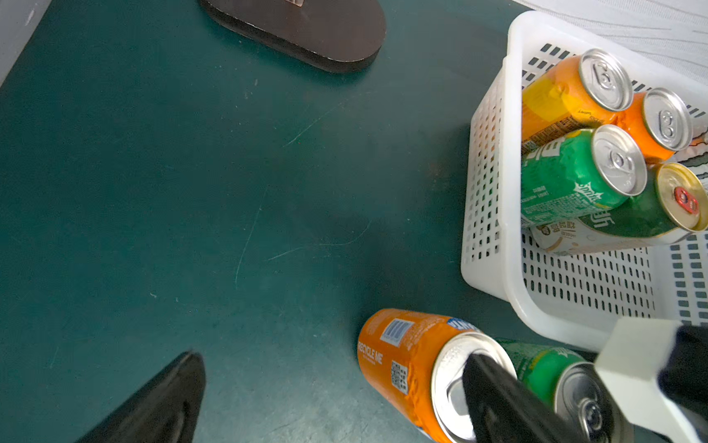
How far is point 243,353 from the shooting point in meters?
0.22

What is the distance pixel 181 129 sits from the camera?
245mm

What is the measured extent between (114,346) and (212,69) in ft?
0.80

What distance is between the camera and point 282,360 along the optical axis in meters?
0.23

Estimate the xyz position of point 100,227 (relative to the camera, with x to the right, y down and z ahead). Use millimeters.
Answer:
(-207, 5, 211)

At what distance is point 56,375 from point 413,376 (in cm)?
24.8

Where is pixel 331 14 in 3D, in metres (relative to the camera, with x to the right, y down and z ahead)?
(-0.026, -0.216, 0.302)

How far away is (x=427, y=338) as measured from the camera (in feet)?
0.54

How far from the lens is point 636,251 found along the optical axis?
370mm

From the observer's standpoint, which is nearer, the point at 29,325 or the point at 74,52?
the point at 29,325

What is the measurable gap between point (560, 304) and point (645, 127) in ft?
0.57

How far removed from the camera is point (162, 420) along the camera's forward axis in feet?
0.24

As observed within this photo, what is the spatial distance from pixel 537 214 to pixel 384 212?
13.6 cm

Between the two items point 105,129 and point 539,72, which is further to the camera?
point 539,72

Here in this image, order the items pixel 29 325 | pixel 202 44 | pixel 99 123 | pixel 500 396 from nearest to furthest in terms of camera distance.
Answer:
pixel 500 396 → pixel 29 325 → pixel 99 123 → pixel 202 44

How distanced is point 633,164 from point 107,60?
0.45 m

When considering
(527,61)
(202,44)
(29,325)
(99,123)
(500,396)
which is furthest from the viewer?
(527,61)

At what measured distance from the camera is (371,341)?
0.22 m

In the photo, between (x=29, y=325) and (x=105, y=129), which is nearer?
(x=29, y=325)

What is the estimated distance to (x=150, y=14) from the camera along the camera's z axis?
259mm

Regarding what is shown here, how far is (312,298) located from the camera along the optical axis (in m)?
0.25

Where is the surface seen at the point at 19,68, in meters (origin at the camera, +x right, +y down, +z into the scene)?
(-0.292, -0.125, 0.216)

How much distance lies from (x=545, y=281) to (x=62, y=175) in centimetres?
47.2
